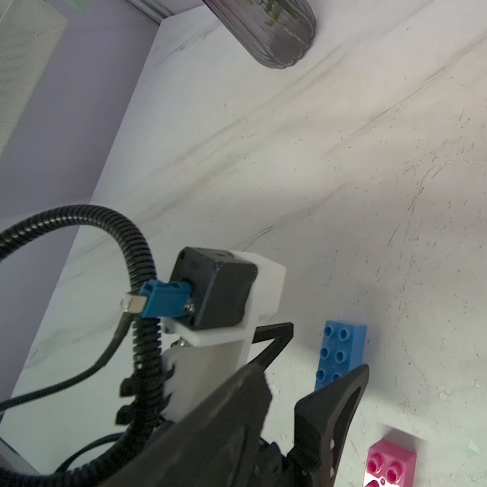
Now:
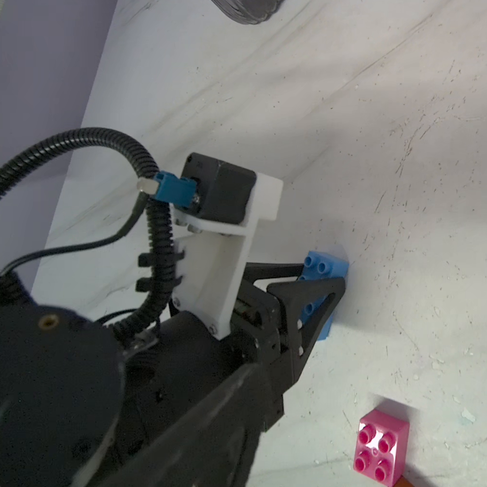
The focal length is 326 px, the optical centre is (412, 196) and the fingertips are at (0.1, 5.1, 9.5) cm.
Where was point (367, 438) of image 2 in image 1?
[376, 467]
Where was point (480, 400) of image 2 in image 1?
[486, 432]
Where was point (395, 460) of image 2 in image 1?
out of view
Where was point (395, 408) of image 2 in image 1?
[403, 438]
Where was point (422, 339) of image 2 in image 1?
[430, 369]
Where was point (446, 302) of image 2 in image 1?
[454, 334]
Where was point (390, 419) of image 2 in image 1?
[398, 449]
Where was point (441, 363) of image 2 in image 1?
[449, 394]
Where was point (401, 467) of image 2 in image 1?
out of view
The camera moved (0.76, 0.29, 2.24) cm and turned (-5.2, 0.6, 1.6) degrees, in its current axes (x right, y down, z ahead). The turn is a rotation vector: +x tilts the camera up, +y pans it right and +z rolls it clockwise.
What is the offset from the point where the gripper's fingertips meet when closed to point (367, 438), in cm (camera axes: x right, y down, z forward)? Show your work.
In image 1: (376, 467)
Lens distortion: small
Corrected for the turn = (376, 467) rotated by (5.2, -0.6, -1.6) degrees = (382, 421)
Parallax in y = 421 - 438 = -17 px
Pixels from centre = 421 - 196 = 225 px
Depth = (focal length * move down - pixels from centre * move ahead) / parallax = (326 * 0.29 - 225 * 2.24) / (-17) = (94.54 - 504) / (-17) = -409.46 / (-17) = 24.1 cm
Right of the camera ~ -3.3 cm
Down from the camera ~ 16.7 cm
From the fingertips = (right, down, depth) - fingertips = (-3.3, 16.7, 24.1) - (0.1, 5.1, 9.5) = (-3.4, 11.6, 14.6) cm
Between the fingers? no
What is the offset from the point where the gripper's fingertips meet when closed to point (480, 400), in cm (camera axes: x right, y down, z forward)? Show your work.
In image 1: (486, 432)
Lens distortion: small, but non-square pixels can throw off triangulation
Depth ~ 22.7 cm
Right of the camera ~ 4.7 cm
Down from the camera ~ 13.3 cm
From the fingertips = (right, down, depth) - fingertips = (4.7, 13.3, 22.7) - (0.1, 5.1, 9.5) = (4.6, 8.2, 13.2) cm
Between the fingers? no
